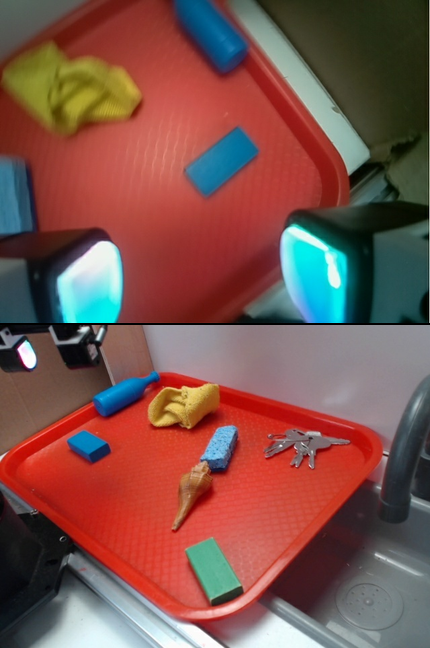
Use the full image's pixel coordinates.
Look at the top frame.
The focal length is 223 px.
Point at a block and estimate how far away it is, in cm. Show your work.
Position in the image: (222, 161)
Opposite edges: (193, 185), (249, 138)
Size in pixels = √((249 − 193)² + (185 − 138)²) = 73 px
True size ≈ 6.1 cm
Distance = focal length × true size ÷ size in pixels = 223 × 6.1 ÷ 73 = 18.6 cm
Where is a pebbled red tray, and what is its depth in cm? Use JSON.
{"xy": [169, 229], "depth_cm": 19.2}
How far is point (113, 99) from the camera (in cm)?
18.0
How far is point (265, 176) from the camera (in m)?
0.201
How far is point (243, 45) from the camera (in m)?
0.179
